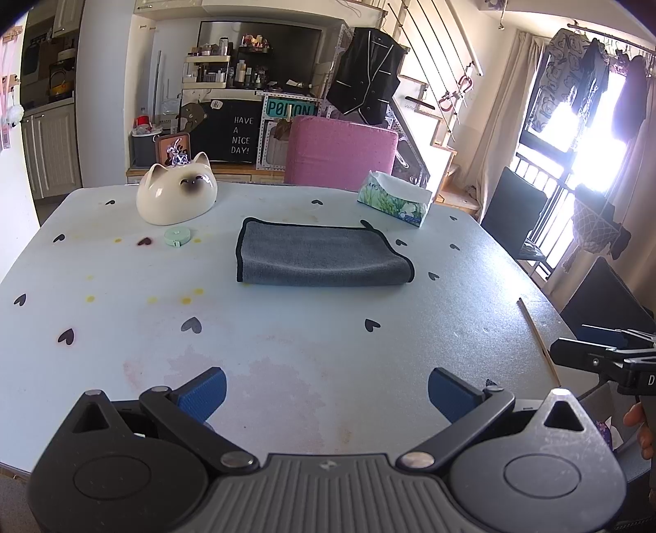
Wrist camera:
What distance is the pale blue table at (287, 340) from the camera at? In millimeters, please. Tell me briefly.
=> 392 mm, roughly.
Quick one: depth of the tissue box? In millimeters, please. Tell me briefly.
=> About 699 mm.
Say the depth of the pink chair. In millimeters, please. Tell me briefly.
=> Somewhere near 1861 mm.
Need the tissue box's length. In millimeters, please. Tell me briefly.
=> Approximately 175 mm.
